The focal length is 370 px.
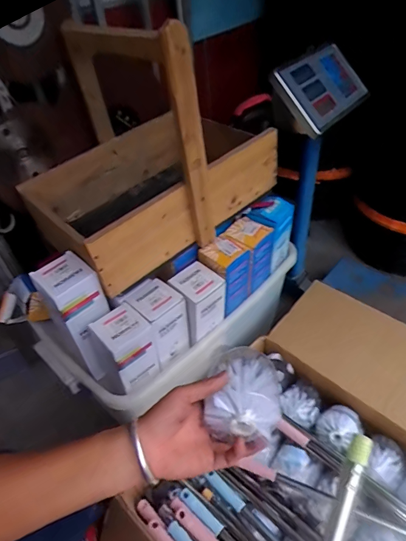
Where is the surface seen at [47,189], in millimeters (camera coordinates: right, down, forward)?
(-326, -169, 778)

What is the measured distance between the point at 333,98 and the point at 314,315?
1.504ft

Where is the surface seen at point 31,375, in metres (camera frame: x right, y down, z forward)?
(-0.502, 0.308, 1.087)

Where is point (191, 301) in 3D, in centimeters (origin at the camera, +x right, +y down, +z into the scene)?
(-2.2, 5.6, 68.1)

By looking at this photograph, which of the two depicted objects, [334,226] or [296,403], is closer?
[296,403]

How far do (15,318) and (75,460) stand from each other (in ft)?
1.65

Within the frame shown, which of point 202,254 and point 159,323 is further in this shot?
point 202,254

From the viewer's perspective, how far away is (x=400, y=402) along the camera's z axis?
72.6 cm

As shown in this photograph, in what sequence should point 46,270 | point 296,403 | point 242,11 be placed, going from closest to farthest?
point 46,270 → point 296,403 → point 242,11

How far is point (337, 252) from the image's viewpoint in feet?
4.64

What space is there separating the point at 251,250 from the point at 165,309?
0.21 metres

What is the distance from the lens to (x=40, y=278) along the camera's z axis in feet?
1.96

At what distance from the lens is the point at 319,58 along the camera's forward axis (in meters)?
0.75

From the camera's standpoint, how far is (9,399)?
3.585 ft

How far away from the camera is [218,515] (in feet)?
2.27

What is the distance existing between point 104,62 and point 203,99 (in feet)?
1.44

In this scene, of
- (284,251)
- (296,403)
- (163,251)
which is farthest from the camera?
(284,251)

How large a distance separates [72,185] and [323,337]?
65.3 centimetres

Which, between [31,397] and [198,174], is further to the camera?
[31,397]

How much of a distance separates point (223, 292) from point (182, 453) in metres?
0.37

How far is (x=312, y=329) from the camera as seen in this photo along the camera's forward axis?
0.85 m

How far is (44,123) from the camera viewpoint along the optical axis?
722 millimetres

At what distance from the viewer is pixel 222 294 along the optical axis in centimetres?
70.9
